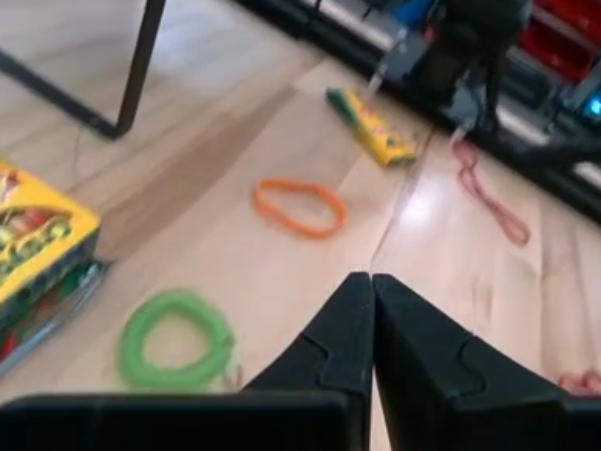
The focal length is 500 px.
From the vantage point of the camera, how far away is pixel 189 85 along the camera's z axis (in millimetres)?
394

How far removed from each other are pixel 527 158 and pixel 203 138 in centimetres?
36.7

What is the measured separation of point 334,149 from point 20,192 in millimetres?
251

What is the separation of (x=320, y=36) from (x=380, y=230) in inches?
11.44

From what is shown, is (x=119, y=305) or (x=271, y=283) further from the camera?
(x=271, y=283)

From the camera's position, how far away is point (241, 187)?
0.331 meters

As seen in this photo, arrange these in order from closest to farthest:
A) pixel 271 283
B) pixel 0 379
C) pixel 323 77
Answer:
pixel 0 379
pixel 271 283
pixel 323 77

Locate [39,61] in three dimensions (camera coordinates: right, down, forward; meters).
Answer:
(-0.173, -0.109, 0.336)

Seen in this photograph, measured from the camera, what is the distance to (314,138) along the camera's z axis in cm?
41.4

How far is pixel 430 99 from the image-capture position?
0.535m

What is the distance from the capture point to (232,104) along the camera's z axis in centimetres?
40.0

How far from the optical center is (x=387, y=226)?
1.207ft

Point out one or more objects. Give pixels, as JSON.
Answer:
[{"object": "ring", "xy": [176, 339]}]

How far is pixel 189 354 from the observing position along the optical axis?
0.752ft

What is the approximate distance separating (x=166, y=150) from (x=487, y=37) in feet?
1.122

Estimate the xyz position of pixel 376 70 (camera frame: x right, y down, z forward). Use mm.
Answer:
(83, -169, 538)

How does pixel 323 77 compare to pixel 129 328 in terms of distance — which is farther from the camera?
pixel 323 77

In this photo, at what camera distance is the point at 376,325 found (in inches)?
3.32
